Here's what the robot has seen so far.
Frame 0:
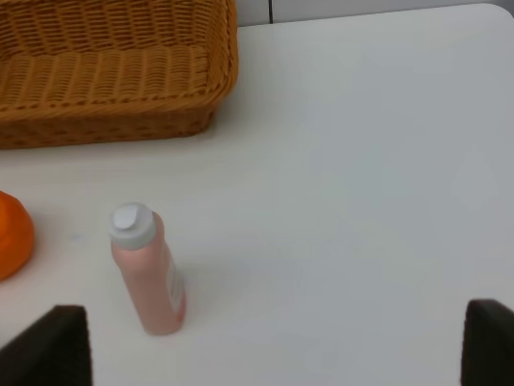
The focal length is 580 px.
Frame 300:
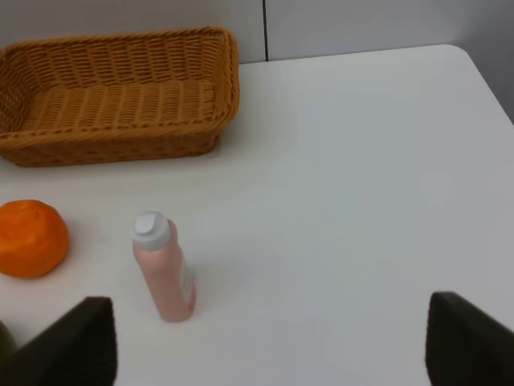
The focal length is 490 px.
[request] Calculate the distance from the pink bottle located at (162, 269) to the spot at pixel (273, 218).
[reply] 6.4in
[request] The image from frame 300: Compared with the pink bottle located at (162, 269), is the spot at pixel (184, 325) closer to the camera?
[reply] no
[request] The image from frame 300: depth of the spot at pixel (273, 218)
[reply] 19.4in
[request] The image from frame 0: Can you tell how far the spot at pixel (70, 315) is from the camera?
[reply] 4.0in
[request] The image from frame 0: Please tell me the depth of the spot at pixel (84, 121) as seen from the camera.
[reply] 20.2in
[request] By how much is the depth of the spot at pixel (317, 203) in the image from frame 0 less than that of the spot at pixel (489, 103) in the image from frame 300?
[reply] 4.2in
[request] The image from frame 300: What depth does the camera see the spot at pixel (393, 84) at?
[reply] 25.1in
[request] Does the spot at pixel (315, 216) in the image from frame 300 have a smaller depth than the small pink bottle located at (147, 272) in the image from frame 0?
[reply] no
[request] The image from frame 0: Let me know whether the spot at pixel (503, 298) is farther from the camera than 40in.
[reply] no
